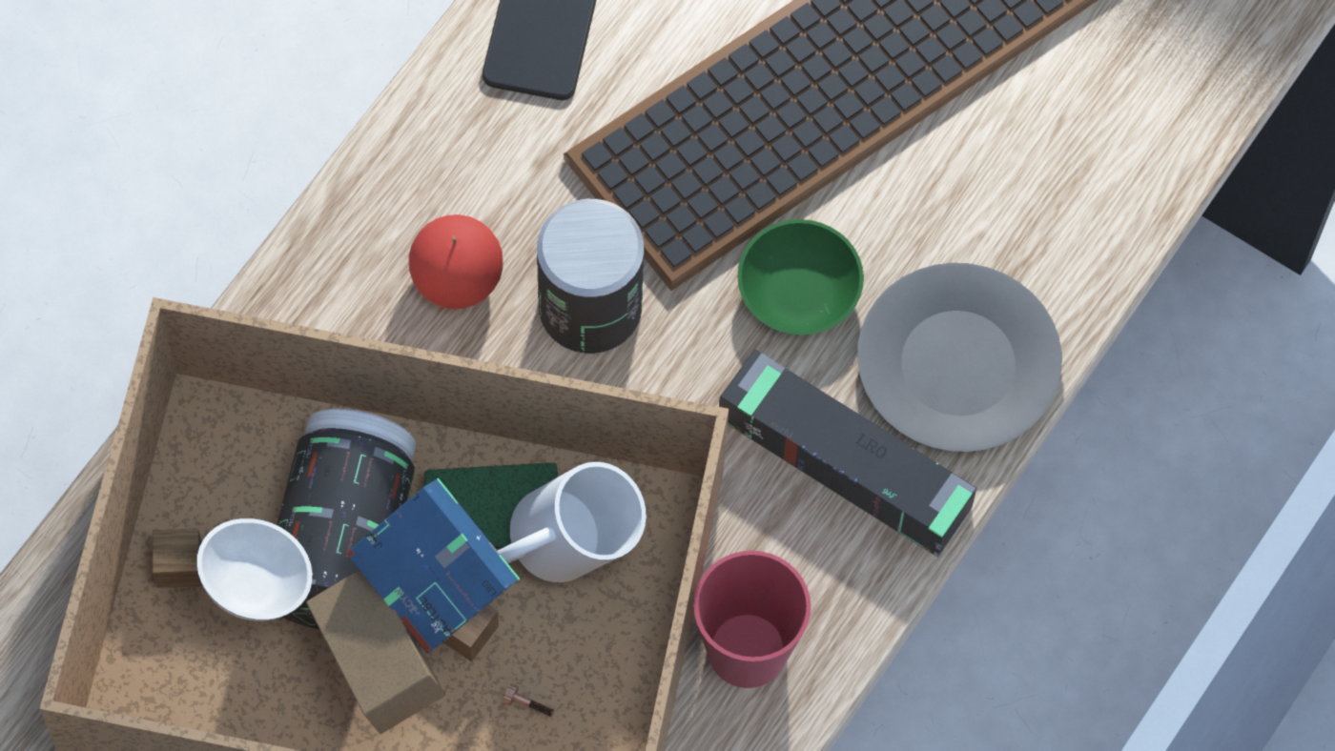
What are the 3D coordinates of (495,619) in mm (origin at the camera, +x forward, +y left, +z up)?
(2781, 118, -168)

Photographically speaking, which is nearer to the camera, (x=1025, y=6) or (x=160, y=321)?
(x=160, y=321)

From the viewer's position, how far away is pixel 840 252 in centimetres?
290.0

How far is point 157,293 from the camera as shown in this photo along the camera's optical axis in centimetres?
379.7

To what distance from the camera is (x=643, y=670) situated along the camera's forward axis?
2.791 metres

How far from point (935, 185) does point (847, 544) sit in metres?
0.286

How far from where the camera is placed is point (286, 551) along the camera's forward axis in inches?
107.50

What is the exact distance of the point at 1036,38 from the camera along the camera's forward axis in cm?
297.6

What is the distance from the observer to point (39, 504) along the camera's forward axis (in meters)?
3.714

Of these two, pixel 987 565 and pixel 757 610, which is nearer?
pixel 757 610

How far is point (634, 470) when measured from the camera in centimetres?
284.8

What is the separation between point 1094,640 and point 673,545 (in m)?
0.945

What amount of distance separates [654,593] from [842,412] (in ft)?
0.596

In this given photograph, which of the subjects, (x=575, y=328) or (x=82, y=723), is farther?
(x=575, y=328)

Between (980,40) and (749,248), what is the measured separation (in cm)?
24.3

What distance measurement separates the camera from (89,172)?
151.29 inches

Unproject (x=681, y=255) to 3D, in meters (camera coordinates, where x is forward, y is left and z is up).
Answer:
(2.896, -0.010, 0.085)
